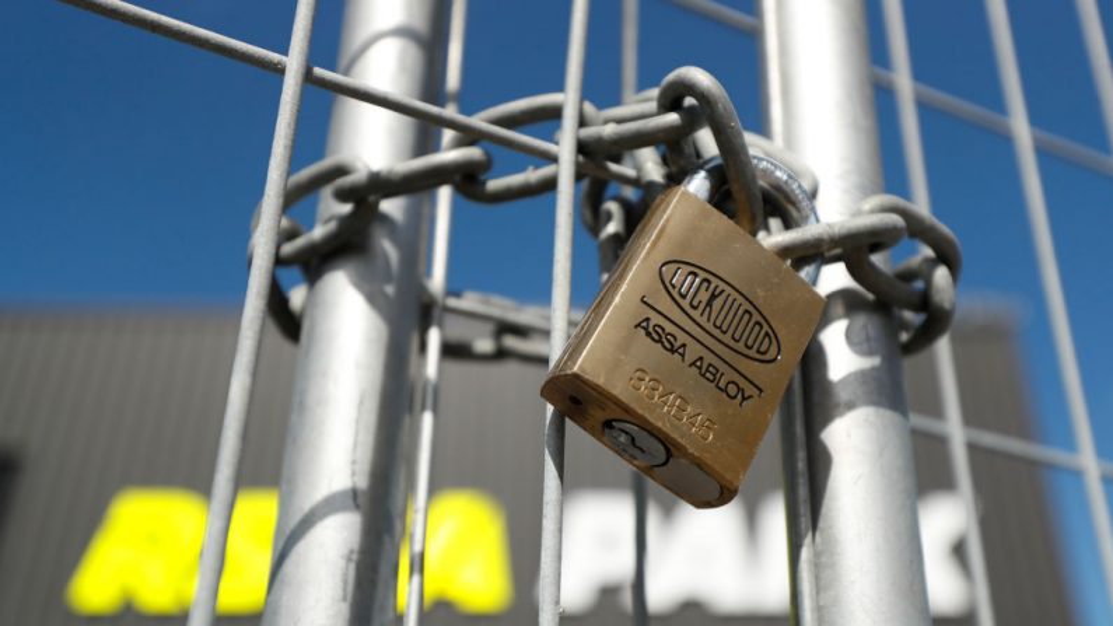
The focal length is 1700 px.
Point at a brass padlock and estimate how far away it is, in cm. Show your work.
Position in the image: (686, 348)
Edges: (650, 476), (756, 157)
Apparent span = sqrt((756 - 650)^2 + (476 - 157)^2) = 336 px
Actual span: about 8.2 cm
Depth = focal length * actual span / apparent span = 1700 * 8.2 / 336 = 41.5 cm
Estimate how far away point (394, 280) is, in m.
0.483
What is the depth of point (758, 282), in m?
0.432
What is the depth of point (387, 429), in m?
0.466
